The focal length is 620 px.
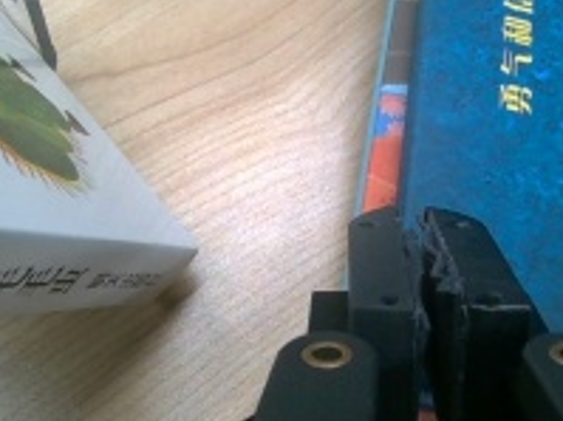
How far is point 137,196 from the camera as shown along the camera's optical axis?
120 mm

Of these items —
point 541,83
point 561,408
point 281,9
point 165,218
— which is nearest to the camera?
point 561,408

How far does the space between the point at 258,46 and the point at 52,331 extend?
86 mm

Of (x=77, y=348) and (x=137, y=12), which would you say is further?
(x=137, y=12)

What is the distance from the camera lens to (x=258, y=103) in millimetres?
157

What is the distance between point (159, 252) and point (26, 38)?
0.062 m

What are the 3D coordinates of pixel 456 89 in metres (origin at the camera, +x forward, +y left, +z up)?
(0.140, -0.041, 0.028)

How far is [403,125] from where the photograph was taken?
0.430ft

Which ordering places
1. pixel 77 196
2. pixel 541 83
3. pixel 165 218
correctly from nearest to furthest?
pixel 77 196 < pixel 165 218 < pixel 541 83

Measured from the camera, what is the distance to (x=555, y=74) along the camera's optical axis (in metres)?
0.150

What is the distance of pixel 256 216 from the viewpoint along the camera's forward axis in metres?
0.145

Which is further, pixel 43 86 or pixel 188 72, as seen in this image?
pixel 188 72

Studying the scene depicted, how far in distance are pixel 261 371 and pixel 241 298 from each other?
17 millimetres

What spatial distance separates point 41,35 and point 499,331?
0.372 feet

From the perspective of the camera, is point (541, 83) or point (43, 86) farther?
point (541, 83)

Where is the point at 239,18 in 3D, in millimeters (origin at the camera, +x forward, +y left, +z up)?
(167, 11, 50)

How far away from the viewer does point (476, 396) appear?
74 mm

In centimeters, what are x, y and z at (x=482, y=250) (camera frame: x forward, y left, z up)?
(9.0, -3.0, -0.6)

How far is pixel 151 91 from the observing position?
156 mm

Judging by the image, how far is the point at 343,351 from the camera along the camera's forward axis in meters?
0.073

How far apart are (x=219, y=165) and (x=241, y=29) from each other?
0.040 metres

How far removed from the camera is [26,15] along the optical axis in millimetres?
134

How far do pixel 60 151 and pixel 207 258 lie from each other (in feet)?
0.145
